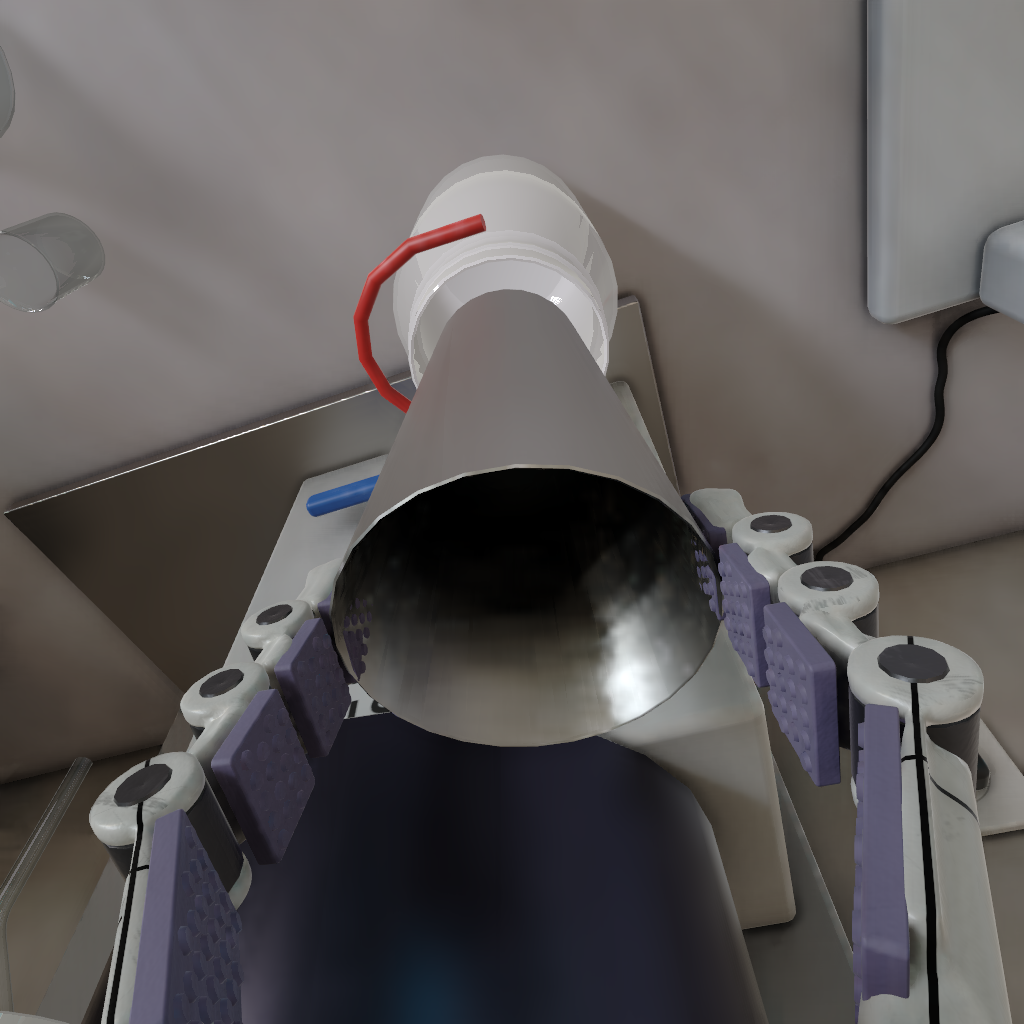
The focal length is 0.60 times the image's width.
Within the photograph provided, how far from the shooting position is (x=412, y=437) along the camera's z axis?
0.484ft

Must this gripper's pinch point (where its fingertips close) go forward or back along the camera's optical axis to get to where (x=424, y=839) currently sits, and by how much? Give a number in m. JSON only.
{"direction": "forward", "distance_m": 0.032}

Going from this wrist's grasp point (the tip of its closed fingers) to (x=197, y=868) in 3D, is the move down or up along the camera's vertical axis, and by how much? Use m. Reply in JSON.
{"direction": "down", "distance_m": 0.028}

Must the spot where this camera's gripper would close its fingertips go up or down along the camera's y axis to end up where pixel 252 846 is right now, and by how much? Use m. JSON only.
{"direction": "down", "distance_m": 0.035}

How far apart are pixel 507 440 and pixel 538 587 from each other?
0.295 ft

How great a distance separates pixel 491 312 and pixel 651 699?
13.5 cm

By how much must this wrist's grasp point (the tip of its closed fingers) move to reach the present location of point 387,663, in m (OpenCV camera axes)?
(-0.034, 0.020, 0.011)

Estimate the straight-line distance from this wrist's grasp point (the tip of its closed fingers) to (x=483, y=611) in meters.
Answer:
0.050

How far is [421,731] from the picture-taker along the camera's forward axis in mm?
209

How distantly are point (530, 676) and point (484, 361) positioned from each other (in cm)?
8.8

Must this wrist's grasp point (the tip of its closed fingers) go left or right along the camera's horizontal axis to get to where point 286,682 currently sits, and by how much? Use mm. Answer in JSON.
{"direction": "left", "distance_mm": 45}

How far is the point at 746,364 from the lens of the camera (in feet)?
1.534

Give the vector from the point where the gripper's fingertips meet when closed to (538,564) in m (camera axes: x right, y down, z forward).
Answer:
(0.006, -0.001, 0.064)

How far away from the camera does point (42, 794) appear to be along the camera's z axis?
0.713 meters

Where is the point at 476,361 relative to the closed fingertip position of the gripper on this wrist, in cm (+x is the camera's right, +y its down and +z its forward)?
(-1.3, -5.9, 2.3)

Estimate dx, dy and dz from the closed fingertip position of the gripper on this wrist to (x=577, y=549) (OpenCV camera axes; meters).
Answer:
(0.019, -0.006, 0.061)

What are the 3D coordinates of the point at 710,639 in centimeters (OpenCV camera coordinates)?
(4.5, 2.9, 14.4)

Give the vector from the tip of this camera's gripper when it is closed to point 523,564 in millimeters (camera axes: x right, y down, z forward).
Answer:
(1, -1, 65)

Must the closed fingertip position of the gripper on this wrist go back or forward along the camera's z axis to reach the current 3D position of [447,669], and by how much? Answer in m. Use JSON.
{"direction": "forward", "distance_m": 0.026}

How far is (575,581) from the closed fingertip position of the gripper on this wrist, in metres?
0.056
